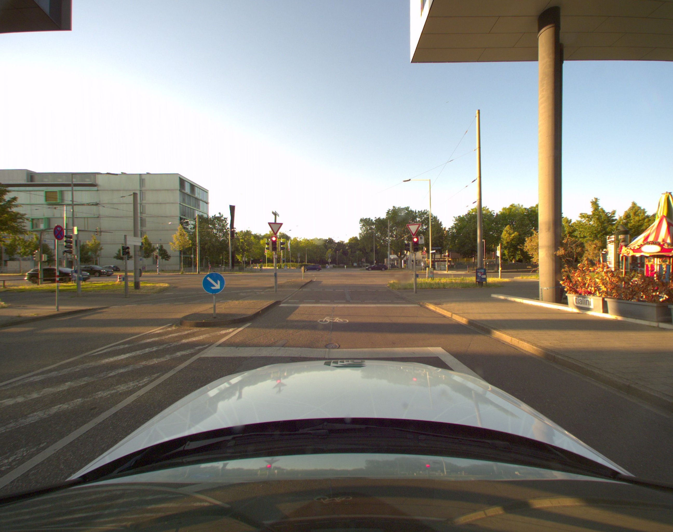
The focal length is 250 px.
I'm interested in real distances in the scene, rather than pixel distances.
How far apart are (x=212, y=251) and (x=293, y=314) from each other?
202ft

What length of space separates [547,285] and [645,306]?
3.65 m

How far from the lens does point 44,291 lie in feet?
53.4

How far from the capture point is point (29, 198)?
68.3 metres

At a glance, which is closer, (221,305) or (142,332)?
(142,332)

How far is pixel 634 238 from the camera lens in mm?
7899

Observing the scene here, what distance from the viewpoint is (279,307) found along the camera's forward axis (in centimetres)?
938

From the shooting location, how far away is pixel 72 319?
826 centimetres

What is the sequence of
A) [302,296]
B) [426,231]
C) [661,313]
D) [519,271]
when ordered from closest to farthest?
[661,313] < [302,296] < [519,271] < [426,231]

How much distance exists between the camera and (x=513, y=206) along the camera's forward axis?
66.9 m

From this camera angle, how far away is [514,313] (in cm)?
724

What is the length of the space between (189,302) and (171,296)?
3881mm

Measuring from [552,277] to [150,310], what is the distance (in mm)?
15016

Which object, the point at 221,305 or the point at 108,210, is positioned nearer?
the point at 221,305

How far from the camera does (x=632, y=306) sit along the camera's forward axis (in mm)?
5932

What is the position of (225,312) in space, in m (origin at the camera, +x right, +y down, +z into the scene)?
(-3.57, 1.45, 7.77)

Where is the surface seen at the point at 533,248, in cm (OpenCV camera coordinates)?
(787, -63, 1028)

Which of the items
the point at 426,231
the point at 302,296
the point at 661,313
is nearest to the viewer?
the point at 661,313

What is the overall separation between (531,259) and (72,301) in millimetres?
21600

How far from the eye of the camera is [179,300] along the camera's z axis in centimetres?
1257

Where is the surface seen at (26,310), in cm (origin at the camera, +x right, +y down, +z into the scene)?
(-1227, 176, 983)

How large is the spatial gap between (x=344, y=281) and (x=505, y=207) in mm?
62259
